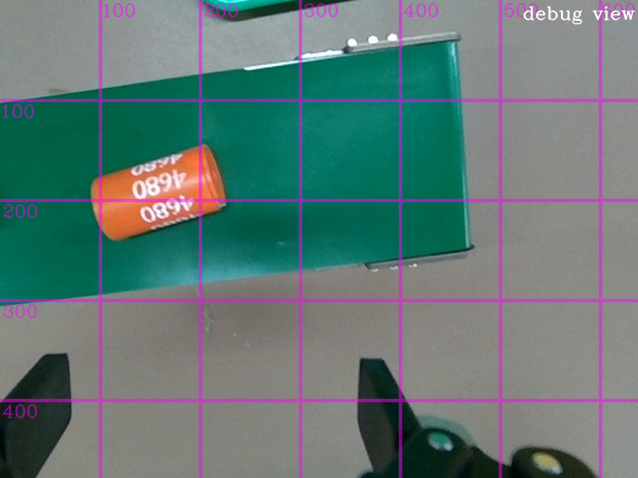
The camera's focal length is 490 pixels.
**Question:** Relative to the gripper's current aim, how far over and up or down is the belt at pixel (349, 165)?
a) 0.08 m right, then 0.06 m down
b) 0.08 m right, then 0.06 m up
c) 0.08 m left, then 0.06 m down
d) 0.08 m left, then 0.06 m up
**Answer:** b) 0.08 m right, then 0.06 m up

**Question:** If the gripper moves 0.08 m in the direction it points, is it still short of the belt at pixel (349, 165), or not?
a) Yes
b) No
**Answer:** a) Yes

